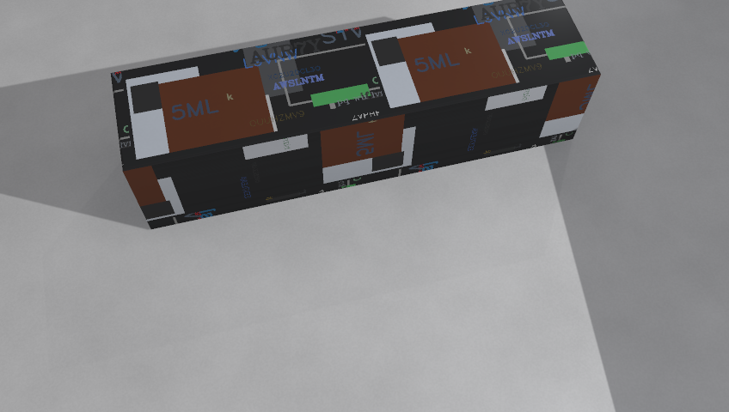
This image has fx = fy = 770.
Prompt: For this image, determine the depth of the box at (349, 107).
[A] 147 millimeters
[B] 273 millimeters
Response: [B] 273 millimeters

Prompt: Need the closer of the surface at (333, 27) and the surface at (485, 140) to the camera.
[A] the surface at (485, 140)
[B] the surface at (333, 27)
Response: [A] the surface at (485, 140)

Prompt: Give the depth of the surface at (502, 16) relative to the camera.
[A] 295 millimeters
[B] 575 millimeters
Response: [A] 295 millimeters

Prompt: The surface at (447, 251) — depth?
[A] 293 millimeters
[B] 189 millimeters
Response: [A] 293 millimeters

